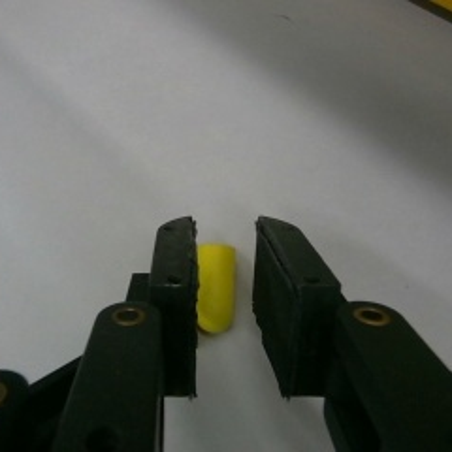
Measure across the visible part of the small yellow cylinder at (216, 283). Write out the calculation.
True span ≈ 2.4 cm
Endpoints: (215, 334), (218, 244)
Span in the image = √((218 - 215)² + (334 - 244)²) = 90 px
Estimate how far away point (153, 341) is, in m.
0.063
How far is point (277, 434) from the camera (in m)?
0.106
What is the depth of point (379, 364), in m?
0.058
